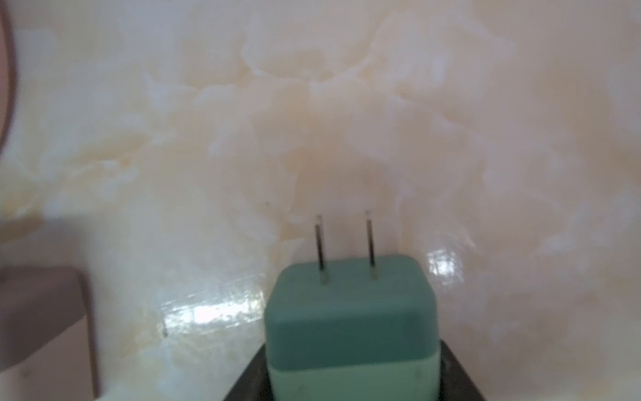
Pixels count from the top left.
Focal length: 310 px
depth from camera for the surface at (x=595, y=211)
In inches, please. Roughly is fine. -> 3 inches.
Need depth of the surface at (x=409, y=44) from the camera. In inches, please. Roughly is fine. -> 3 inches.
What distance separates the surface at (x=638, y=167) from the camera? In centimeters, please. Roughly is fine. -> 8 centimeters.
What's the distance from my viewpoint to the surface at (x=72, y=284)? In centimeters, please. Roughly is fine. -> 10 centimeters.
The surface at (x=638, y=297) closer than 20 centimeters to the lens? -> Yes.
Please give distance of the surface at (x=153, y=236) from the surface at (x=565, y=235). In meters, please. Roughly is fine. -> 0.12 meters.
